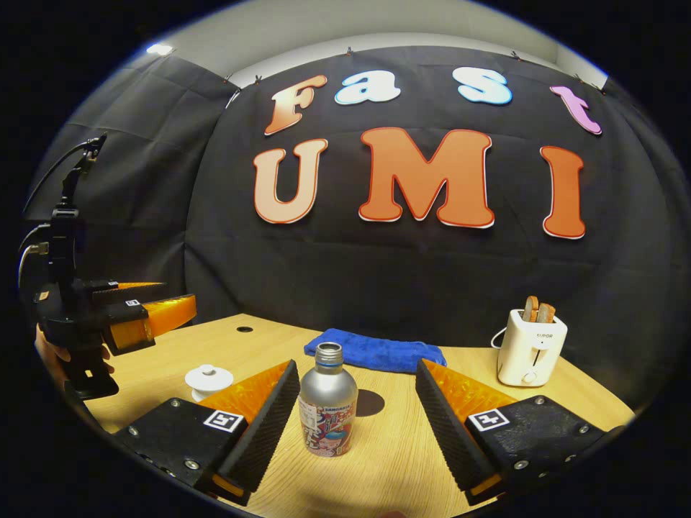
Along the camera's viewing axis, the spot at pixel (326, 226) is 0.550 meters out.
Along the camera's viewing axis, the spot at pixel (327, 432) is 0.146 meters out.
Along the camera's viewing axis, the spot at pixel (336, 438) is 0.149 meters out.
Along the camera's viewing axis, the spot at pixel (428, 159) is 0.449 meters out.
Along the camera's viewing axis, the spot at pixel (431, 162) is 0.445 meters out.
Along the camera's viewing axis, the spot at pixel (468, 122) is 0.412 meters out.
